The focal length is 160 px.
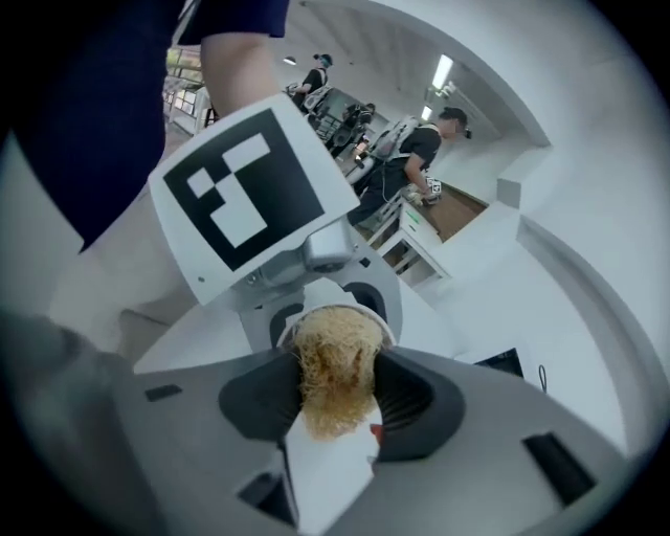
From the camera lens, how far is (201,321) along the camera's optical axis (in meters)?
0.17

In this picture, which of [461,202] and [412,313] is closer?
[412,313]

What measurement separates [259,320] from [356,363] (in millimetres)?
93

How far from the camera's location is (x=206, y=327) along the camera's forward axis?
0.544 ft

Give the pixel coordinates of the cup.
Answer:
[345,315]

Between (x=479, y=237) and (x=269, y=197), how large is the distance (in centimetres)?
152.5

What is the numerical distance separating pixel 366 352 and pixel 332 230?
0.07 metres

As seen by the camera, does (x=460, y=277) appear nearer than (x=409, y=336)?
No

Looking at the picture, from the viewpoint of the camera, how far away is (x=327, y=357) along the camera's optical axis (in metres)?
0.06

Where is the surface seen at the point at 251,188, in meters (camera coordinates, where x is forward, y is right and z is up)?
(0.070, -0.045, 0.040)

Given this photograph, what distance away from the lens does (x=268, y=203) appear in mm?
76

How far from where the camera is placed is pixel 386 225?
169.4cm

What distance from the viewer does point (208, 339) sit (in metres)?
0.16

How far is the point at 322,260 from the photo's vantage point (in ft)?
0.31

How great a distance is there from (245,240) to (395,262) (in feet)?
7.50

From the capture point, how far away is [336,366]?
0.206 ft

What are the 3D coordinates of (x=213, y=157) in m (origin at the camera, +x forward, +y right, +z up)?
(0.057, -0.063, 0.054)

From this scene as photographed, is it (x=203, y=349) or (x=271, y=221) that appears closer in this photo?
(x=271, y=221)
